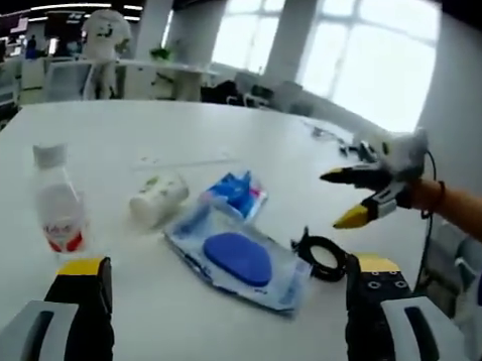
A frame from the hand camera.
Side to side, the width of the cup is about 5.7 centimeters.
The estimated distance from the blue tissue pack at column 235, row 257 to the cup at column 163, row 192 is 14.4 centimeters.
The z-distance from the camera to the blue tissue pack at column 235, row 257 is 29.0 centimeters.
